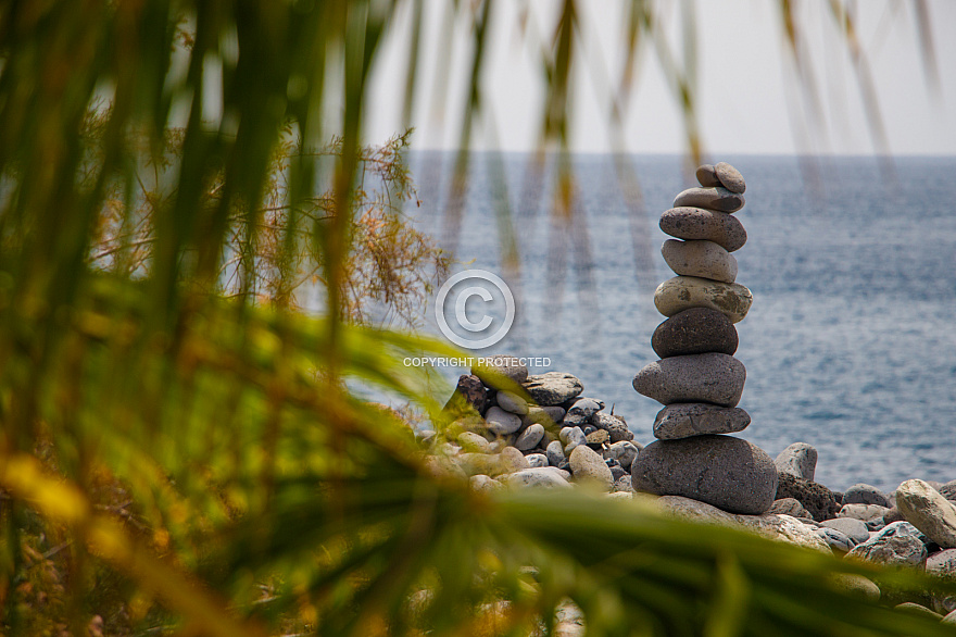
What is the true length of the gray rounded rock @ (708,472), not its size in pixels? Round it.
1 ft

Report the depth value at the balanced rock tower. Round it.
8 ft

